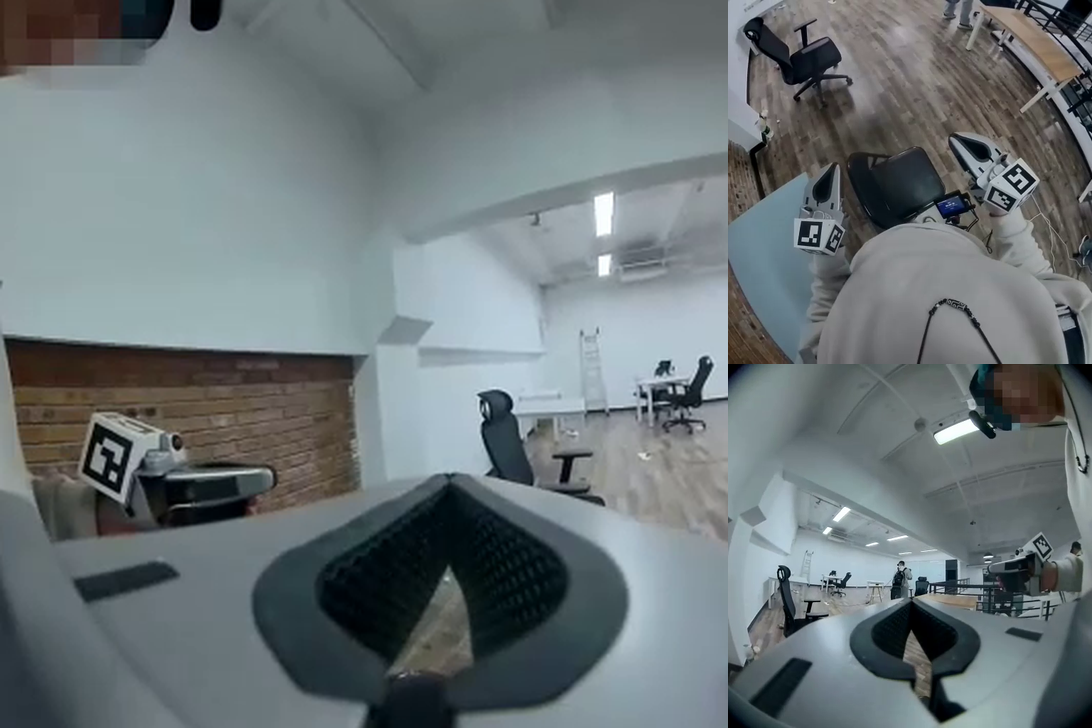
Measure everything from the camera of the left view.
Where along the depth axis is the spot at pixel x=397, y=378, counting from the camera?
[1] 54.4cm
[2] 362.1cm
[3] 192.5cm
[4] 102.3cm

3

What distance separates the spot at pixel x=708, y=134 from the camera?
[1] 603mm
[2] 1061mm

1

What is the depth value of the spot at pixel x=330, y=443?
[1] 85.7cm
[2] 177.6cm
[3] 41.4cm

2

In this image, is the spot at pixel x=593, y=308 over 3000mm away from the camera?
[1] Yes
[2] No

1

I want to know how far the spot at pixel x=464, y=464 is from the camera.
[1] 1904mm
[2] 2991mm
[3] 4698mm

2

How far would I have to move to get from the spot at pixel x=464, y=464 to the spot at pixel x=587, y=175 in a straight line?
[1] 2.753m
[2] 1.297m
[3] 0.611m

1

